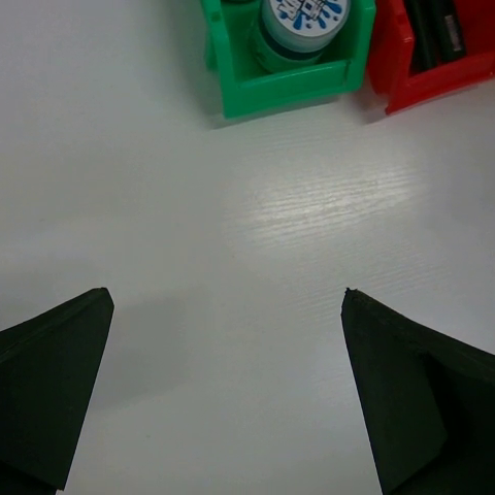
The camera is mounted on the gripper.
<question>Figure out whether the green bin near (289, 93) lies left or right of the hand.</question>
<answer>right</answer>
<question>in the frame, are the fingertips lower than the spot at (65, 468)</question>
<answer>no</answer>
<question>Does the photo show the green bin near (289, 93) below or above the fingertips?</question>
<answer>above</answer>
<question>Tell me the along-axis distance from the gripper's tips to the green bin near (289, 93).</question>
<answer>228 mm</answer>
